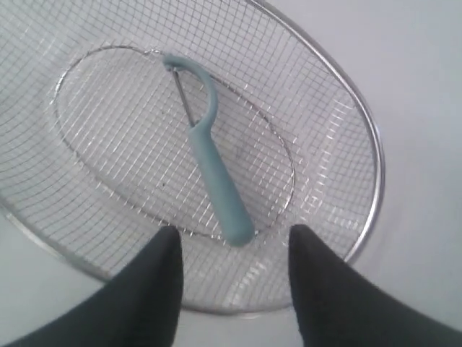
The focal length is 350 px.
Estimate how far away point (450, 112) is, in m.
0.304
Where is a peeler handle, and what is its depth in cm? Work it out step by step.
Location: (229, 211)
Edge pixels: (195, 126), (244, 244)
Span in pixels = sqrt((244 - 195)^2 + (244 - 126)^2) = 128 px
Actual span: about 9.6 cm
Depth = focal length * actual span / span in pixels = 350 * 9.6 / 128 = 26.2 cm
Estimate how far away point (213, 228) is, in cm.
28.4
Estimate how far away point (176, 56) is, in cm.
30.0
